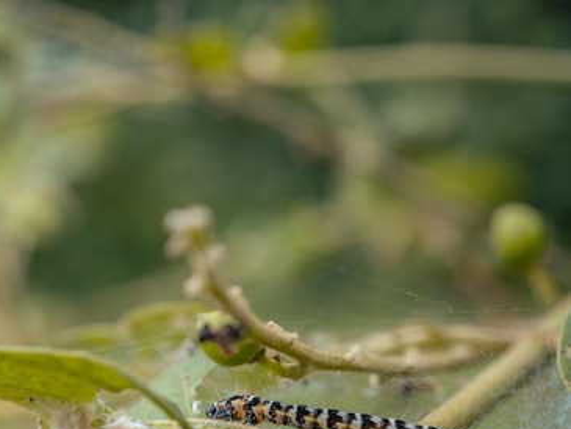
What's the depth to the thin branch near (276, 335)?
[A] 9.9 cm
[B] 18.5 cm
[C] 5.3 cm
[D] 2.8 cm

B

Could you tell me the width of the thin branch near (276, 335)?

0.2 cm

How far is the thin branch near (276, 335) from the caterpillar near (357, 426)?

1.6 cm

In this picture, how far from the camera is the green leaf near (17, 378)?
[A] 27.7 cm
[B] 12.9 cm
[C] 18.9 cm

C

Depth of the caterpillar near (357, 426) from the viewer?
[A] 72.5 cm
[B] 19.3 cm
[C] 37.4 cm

B

